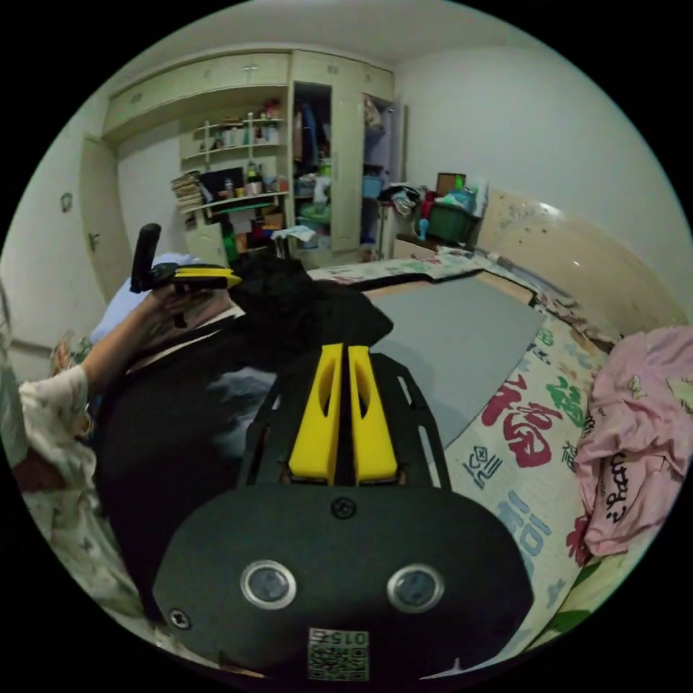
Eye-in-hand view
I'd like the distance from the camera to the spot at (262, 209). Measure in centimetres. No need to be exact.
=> ~273cm
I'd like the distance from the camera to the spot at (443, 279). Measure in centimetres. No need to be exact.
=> ~116cm
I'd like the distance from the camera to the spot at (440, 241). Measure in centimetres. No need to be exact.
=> ~208cm
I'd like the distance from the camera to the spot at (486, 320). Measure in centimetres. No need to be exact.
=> ~77cm
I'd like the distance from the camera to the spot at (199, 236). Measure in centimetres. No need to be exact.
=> ~223cm
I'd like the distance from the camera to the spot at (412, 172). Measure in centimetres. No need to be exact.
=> ~252cm
